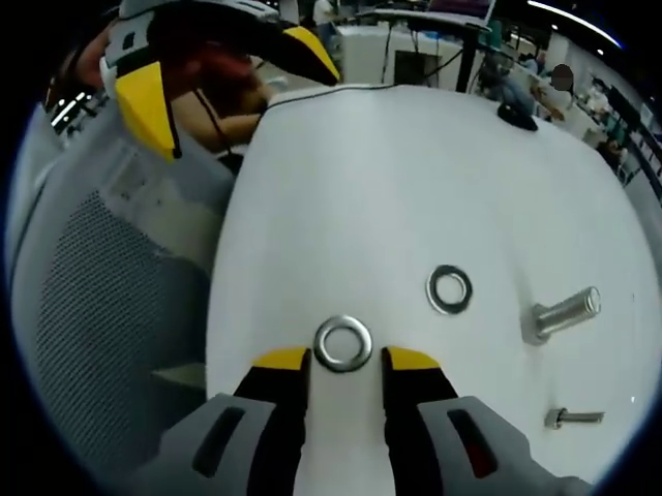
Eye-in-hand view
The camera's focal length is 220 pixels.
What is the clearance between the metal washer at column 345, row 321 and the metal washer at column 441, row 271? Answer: Approx. 1.8 in.
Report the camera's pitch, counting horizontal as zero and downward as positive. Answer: Approx. 60°.
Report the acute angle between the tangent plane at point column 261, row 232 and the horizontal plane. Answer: Approx. 0°.
